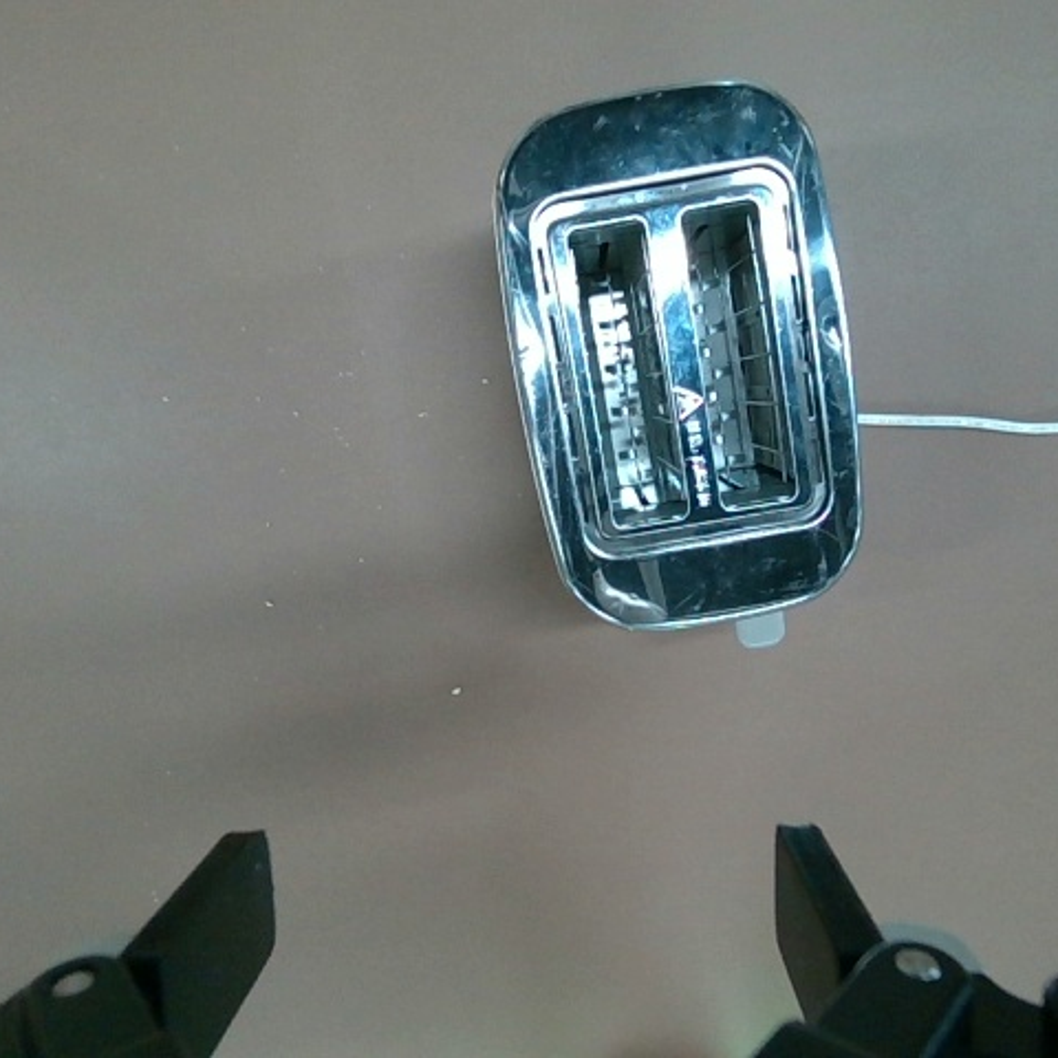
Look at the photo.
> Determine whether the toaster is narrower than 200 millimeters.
Yes.
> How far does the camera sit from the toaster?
It's roughly 390 millimeters from the lens.
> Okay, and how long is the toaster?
Roughly 244 millimeters.
